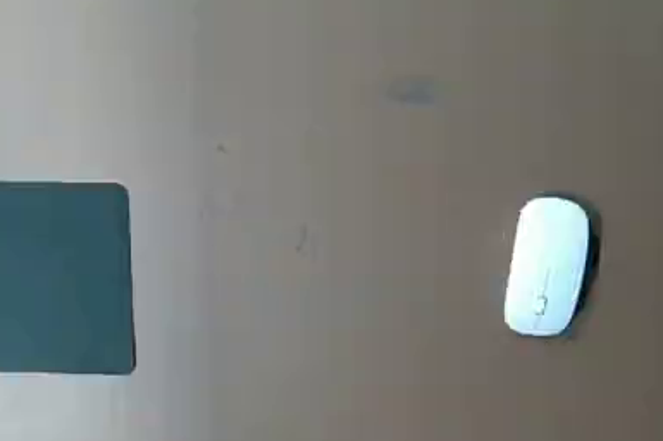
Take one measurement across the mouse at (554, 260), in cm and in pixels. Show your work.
Actual span: about 11.3 cm
Opposite edges: (542, 336), (565, 197)
Span in pixels = sqrt((565 - 542)^2 + (336 - 197)^2) = 141 px
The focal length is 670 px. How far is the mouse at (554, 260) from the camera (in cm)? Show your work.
Depth = focal length * actual span / span in pixels = 670 * 11.3 / 141 = 53.7 cm
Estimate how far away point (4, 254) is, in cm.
56.4
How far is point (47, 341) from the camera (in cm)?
57.6
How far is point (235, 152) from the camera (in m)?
0.54
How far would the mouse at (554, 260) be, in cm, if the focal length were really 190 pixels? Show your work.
Depth = focal length * actual span / span in pixels = 190 * 11.3 / 141 = 15.2 cm
